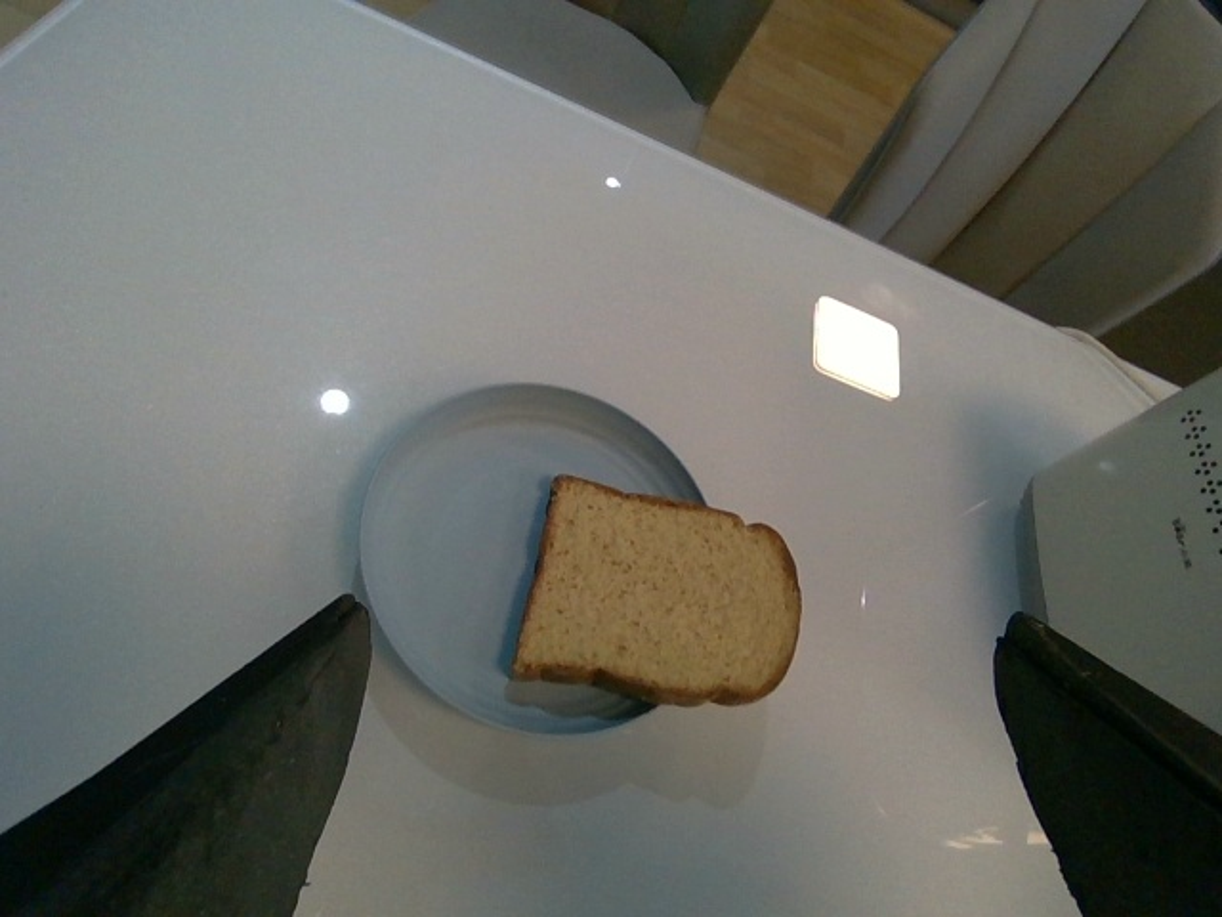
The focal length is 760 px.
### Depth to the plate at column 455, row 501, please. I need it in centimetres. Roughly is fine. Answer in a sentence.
The estimated depth of the plate at column 455, row 501 from the camera is 41 centimetres.

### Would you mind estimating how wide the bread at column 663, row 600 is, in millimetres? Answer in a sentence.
In reality, the bread at column 663, row 600 is 137 millimetres wide.

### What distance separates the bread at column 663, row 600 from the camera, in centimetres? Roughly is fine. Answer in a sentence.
The distance from the camera to the bread at column 663, row 600 is 39 centimetres.

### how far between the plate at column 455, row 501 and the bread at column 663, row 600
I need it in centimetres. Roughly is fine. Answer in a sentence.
Between the plate at column 455, row 501 and the bread at column 663, row 600, the distance is 12 centimetres.

